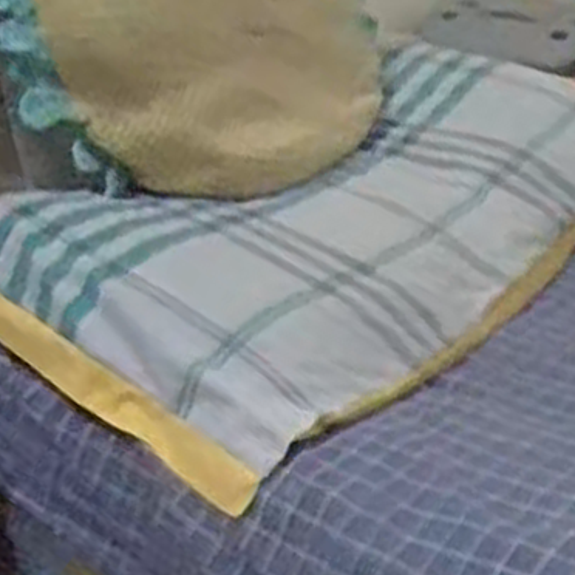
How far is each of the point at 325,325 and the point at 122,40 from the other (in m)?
0.361

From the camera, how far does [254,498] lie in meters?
0.812

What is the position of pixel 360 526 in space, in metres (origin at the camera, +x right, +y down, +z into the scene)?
(0.047, 0.154, 0.771)

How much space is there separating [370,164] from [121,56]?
260 millimetres

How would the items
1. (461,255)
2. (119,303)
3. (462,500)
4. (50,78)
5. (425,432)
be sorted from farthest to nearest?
(50,78) > (461,255) > (119,303) > (425,432) > (462,500)

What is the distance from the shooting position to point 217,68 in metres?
1.092

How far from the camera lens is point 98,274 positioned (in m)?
0.975

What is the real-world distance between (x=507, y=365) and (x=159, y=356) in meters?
0.282

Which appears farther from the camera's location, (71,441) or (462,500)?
(71,441)

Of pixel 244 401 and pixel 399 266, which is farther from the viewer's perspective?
pixel 399 266

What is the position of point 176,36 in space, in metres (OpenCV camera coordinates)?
(-0.100, -0.230, 1.118)

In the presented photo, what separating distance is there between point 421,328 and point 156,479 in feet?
0.824

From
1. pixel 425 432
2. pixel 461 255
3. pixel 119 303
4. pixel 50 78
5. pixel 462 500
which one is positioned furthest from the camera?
pixel 50 78

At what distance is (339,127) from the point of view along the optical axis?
3.912 feet

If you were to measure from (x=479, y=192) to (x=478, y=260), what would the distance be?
0.106 m

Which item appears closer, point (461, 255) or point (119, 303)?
point (119, 303)

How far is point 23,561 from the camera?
90.2cm

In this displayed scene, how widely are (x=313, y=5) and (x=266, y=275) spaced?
0.444m

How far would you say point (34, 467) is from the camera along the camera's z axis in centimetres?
89.9

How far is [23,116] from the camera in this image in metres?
1.184

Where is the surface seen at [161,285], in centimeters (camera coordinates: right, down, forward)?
(-9.8, -0.2, 95.6)

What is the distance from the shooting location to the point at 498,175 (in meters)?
1.189

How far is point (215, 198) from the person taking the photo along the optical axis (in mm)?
1086
